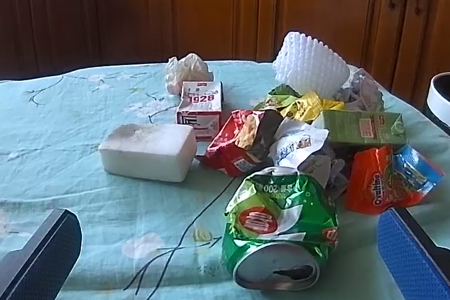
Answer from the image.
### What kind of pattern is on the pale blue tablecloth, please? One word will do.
Floral

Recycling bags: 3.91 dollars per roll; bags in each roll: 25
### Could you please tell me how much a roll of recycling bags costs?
A roll of recycling bags costs 3.91 dollars.

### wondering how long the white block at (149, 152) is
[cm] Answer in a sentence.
I make the white block at (149, 152) about 10.5 cm.

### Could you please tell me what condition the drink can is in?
The drink can is crushed and dented.

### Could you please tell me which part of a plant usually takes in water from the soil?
The roots

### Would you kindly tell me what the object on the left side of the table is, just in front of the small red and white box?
It is a white rectangular block that looks like foam.

